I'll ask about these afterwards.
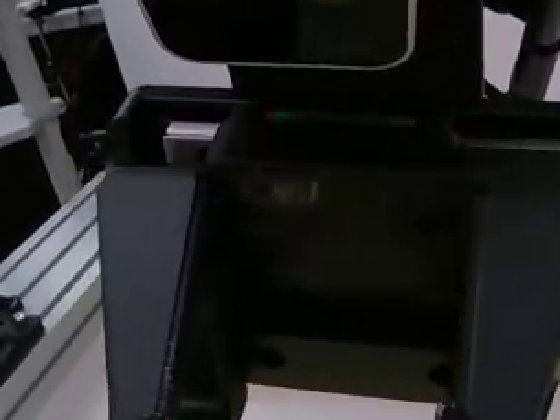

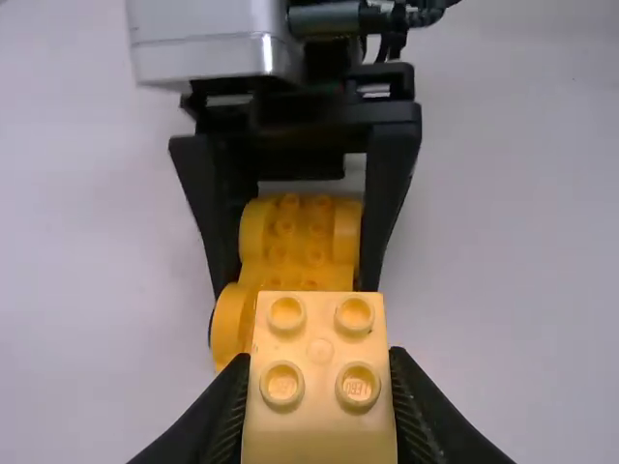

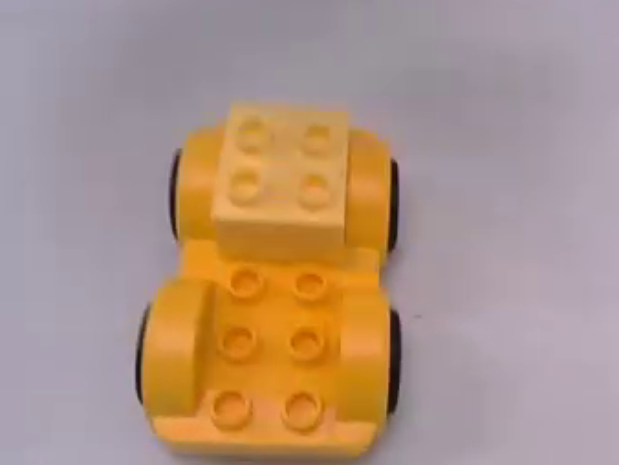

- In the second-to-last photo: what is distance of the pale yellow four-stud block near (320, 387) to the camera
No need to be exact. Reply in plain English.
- Approximately 84 mm.
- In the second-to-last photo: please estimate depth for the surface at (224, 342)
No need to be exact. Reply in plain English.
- I'd estimate 147 mm.
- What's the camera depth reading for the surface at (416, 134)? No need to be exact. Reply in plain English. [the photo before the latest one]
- The camera is 141 mm from the surface at (416, 134).
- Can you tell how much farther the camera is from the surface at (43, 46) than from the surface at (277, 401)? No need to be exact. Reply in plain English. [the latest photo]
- Depth difference is 94 mm.
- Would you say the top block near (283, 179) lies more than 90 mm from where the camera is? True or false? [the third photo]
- true
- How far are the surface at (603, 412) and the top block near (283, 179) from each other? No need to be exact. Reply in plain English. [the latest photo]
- About 105 mm.
